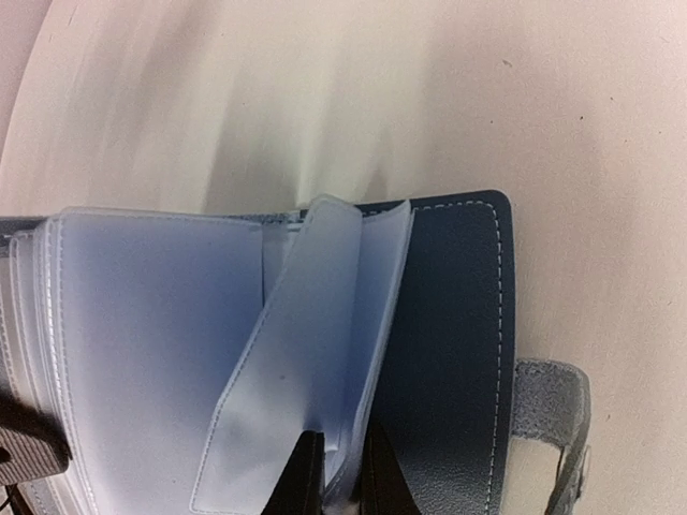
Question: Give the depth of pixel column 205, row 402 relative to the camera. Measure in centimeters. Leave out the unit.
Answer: 8.1

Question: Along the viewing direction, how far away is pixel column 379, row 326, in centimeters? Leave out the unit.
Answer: 8.8

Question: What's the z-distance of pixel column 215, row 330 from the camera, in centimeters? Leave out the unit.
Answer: 8.3

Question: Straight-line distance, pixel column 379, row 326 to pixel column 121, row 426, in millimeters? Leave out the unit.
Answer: 67

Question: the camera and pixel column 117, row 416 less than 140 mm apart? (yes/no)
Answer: Yes.

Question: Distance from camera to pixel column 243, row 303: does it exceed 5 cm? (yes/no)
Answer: Yes.

